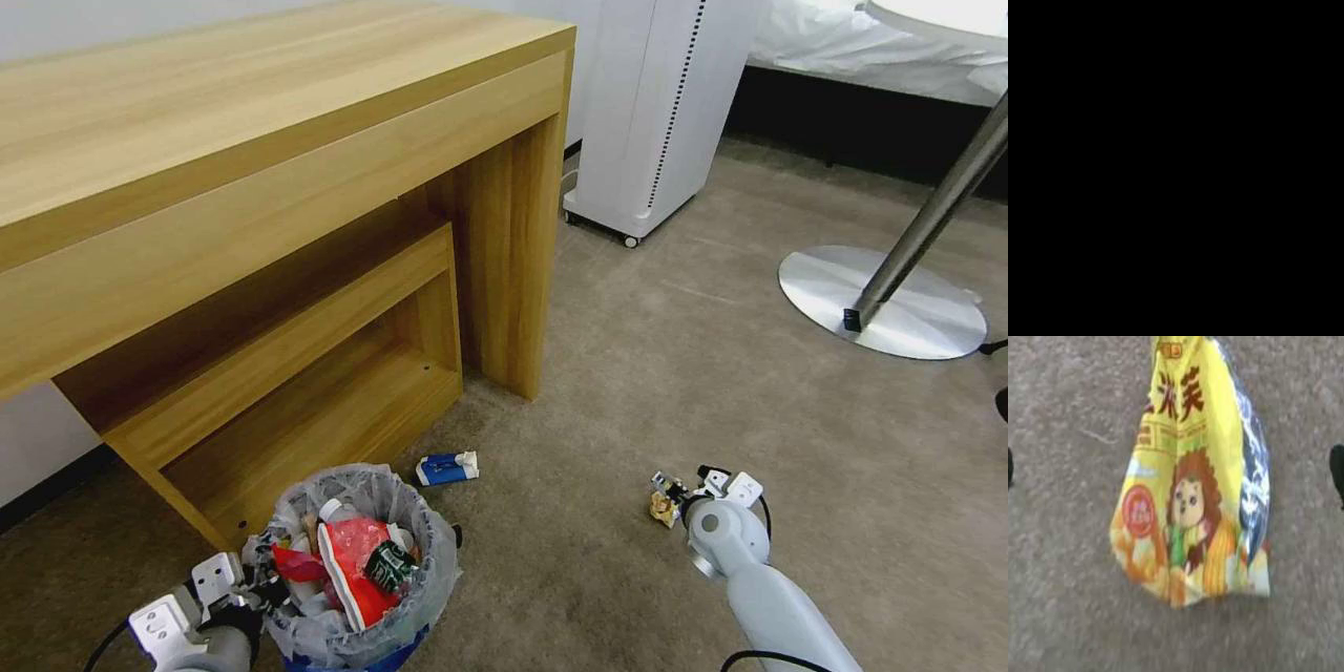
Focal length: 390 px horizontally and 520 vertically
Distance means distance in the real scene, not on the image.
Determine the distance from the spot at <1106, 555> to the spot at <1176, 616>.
4.9 cm
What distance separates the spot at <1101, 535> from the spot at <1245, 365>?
11.2 cm
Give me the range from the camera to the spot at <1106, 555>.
23.5 cm
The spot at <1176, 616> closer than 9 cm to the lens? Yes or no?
No
